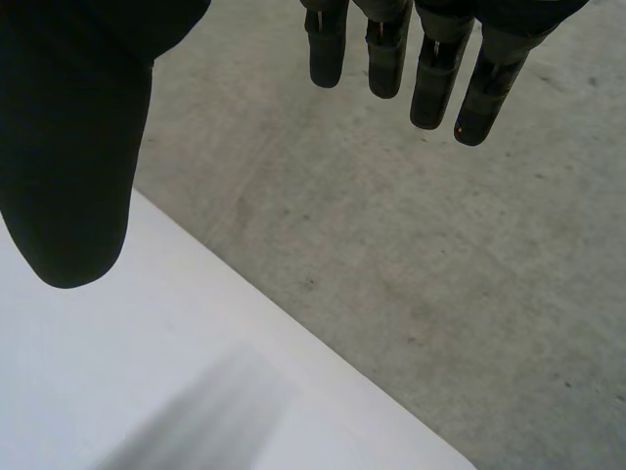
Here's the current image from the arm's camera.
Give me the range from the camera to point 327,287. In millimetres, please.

699 mm

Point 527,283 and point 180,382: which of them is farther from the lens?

point 527,283

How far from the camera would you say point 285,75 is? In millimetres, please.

680 mm

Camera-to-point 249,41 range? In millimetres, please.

690 mm

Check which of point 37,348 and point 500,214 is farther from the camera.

point 500,214

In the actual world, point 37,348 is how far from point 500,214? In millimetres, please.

639 mm

